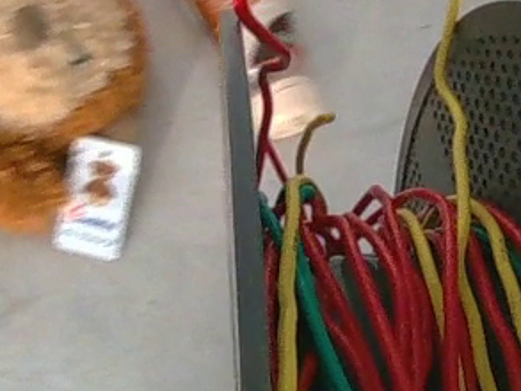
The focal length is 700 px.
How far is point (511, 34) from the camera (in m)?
0.15
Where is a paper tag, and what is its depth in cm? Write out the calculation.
Pixel: (104, 166)
Endpoints: (86, 254), (109, 139)
Size in the image = √((109 - 86)² + (254 - 139)²) = 117 px
Physical size ≈ 5.6 cm
Distance from the camera = focal length × physical size / size in the image = 700 × 5.6 / 117 = 33.5 cm
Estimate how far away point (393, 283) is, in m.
0.13
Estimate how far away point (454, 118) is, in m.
0.17
